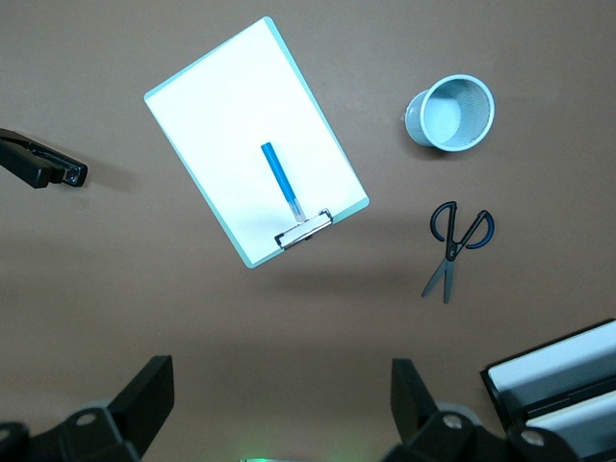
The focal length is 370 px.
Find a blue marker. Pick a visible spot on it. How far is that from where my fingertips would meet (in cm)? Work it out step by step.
Where the fingertips would meet: pixel (285, 368), depth: about 16.4 cm
Blue marker: pixel (285, 187), depth: about 55.8 cm
Forward = object depth - fingertip depth = 55.8 - 16.4 = 39.4 cm
Right of the fingertips: about -2.7 cm
Down from the fingertips: about -12.8 cm
Straight-line distance = sqrt(forward^2 + right^2 + down^2) = sqrt(39.4^2 + (-2.7)^2 + (-12.8)^2) = 41.5 cm
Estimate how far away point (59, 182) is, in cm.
55.2
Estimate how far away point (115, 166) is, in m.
0.579
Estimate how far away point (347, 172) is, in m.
0.565
